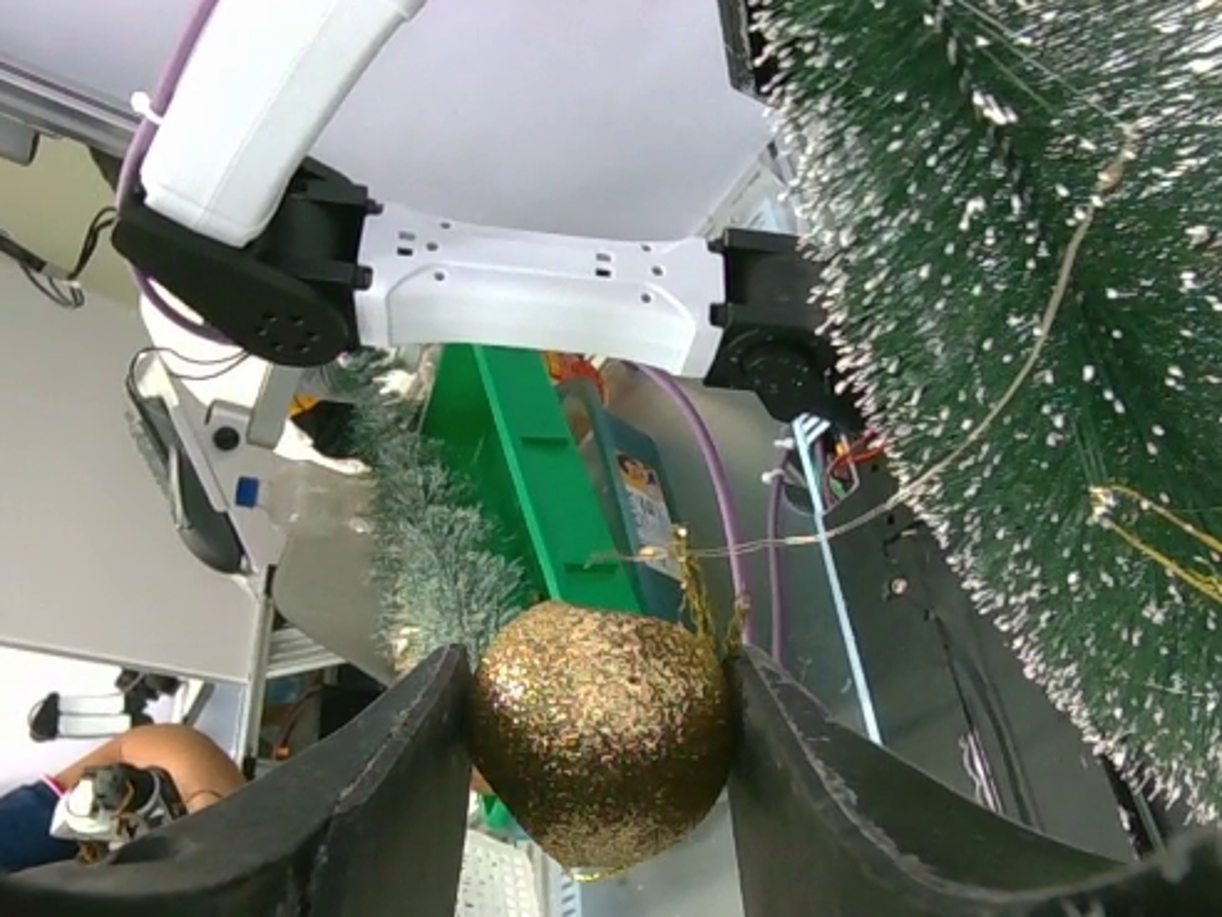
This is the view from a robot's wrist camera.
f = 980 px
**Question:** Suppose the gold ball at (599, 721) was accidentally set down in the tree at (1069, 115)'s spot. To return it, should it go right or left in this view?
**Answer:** left

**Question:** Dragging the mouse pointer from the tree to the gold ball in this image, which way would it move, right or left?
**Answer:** left

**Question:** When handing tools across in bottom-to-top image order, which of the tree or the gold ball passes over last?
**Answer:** the tree

